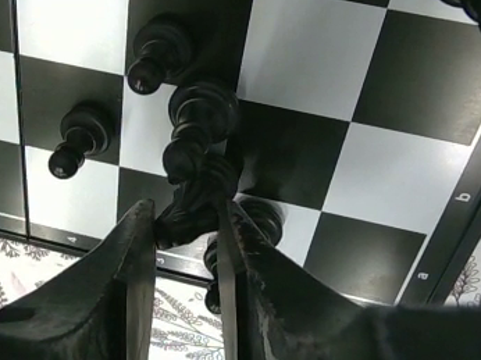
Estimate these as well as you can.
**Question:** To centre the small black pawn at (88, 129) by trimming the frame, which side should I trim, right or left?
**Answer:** Right.

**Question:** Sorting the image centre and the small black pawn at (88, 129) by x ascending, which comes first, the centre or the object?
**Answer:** The object.

